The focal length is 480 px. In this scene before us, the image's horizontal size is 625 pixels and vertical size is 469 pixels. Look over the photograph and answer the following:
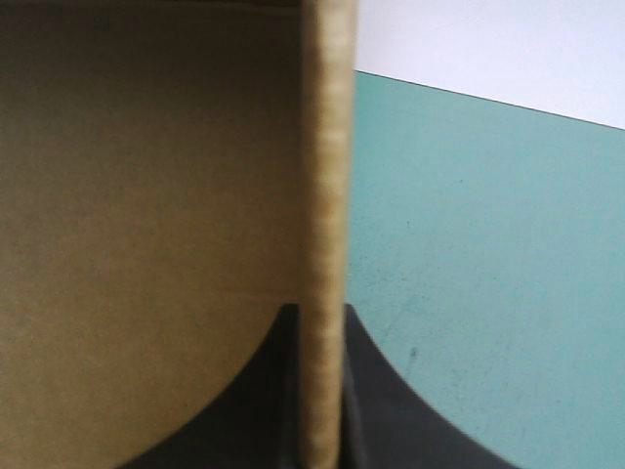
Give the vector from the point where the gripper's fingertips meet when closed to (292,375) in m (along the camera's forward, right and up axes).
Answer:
(-0.037, -0.005, 0.003)

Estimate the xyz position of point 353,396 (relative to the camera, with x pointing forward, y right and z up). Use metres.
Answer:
(0.078, 0.007, -0.030)

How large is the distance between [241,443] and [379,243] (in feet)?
1.563

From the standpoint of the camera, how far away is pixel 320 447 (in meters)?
0.077

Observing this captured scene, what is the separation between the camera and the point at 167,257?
0.160 m

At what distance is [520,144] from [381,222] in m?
0.208

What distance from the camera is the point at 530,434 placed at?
1.419 feet

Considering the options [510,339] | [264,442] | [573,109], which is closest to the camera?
[264,442]

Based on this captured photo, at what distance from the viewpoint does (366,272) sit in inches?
20.33

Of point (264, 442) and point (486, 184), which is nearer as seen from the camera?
point (264, 442)

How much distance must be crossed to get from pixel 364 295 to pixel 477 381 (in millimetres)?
132

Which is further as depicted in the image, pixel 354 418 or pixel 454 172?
pixel 454 172

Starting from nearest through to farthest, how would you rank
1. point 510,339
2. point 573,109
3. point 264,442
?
point 264,442
point 510,339
point 573,109

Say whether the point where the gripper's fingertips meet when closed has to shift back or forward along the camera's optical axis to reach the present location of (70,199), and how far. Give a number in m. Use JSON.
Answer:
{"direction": "forward", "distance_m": 0.039}

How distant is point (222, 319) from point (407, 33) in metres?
0.566

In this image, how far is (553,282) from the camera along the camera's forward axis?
506 millimetres

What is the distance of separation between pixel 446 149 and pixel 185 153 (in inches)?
19.32

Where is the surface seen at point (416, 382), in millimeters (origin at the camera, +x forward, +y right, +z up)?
(457, 99, -161)

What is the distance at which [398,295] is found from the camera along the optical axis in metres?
0.502

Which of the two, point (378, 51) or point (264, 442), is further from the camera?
point (378, 51)

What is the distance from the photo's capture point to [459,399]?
0.449 metres

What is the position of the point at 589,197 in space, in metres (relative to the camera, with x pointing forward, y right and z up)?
(0.557, 0.318, 0.016)

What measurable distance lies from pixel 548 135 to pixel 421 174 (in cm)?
17.2

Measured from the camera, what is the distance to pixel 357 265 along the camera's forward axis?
521 millimetres

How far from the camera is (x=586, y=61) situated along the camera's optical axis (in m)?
0.585

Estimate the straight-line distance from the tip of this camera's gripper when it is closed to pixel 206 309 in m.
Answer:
0.052

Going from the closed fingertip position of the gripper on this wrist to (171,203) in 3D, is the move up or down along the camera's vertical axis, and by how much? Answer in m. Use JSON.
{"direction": "up", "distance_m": 0.035}
